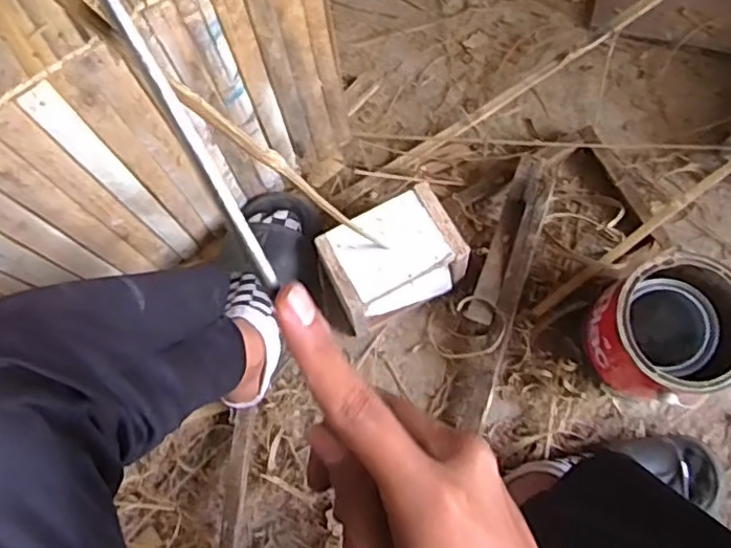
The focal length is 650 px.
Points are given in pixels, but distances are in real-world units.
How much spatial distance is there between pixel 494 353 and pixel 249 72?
1.422 ft

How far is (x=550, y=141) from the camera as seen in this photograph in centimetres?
92.7

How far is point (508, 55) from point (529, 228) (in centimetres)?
32.8

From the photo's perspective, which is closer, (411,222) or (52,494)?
(52,494)

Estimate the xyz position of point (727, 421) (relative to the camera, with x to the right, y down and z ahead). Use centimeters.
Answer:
(46.2, 18.9, 83.5)

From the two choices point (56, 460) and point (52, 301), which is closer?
point (56, 460)

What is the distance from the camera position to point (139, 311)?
1.698 feet

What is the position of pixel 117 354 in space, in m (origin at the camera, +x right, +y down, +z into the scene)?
(-0.174, 0.057, 0.461)

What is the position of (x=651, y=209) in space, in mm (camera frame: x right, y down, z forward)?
(392, -89, 891)

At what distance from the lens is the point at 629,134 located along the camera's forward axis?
94.1cm

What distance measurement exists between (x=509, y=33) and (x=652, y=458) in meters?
0.65

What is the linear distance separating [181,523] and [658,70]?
903 millimetres

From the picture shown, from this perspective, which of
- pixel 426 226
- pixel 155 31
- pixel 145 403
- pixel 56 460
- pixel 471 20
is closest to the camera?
pixel 56 460

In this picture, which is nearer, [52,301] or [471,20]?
[52,301]

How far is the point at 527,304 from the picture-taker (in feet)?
2.69

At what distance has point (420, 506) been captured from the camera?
224mm

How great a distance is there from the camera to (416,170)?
0.92 meters

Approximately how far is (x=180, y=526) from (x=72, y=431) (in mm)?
496

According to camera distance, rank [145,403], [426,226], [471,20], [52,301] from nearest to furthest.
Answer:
[52,301] → [145,403] → [426,226] → [471,20]

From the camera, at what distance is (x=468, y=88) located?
3.232 feet

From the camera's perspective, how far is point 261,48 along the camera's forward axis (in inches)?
25.04

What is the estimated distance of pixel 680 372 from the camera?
2.321 feet

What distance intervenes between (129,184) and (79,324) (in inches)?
11.32
